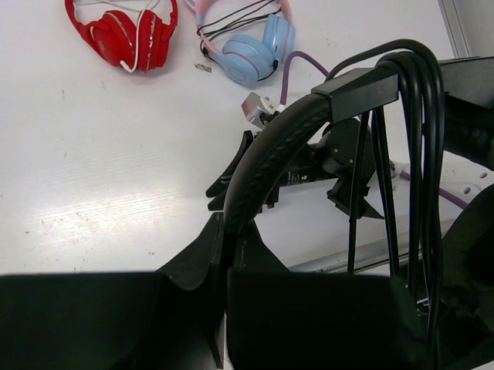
Could you tell me the width of the padded headband at x=283, y=138? 1.5 centimetres
What is the maximum extent of the padded headband at x=283, y=138? 5.6 centimetres
Depth estimate for the padded headband at x=283, y=138, please. 10.3 centimetres
